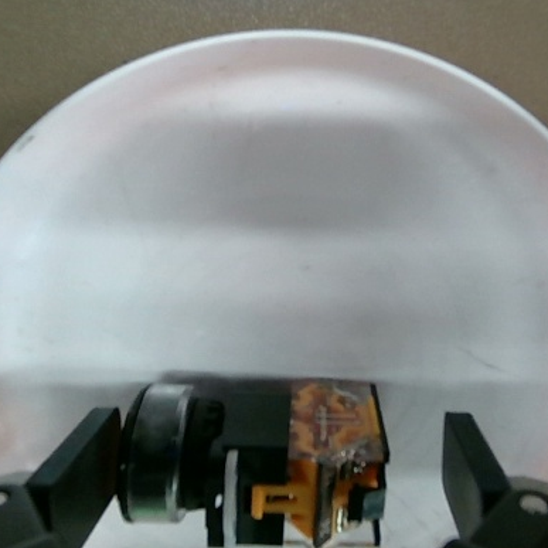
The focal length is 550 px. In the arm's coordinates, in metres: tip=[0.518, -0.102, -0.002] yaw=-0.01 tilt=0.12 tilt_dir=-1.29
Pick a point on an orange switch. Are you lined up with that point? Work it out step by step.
Orange switch: at (293, 465)
Going straight down, the gripper lands at: (287, 425)
Offset right in the image ≈ 0.002 m
Offset up in the image ≈ 0.009 m (measured in the arm's xy plane; from this camera angle, the point appears below the landing spot)
Image right, in the arm's axes = (cos(yaw), sin(yaw)) = (cos(-0.01), sin(-0.01)) = (1.000, -0.010)
Image up, in the arm's axes = (-sin(yaw), cos(yaw)) = (0.010, 1.000)
Move = offset right × image right + offset up × image up = 0.002 × (1.000, -0.010) + 0.009 × (0.010, 1.000) = (0.002, 0.009) m
New position = tip + move = (0.518, -0.102) + (0.002, 0.009) = (0.520, -0.093) m
Distance to move = √(0.002² + 0.009²) = 0.009 m
Lined up (within 0.02 m)? 0.009 < 0.02, so yes
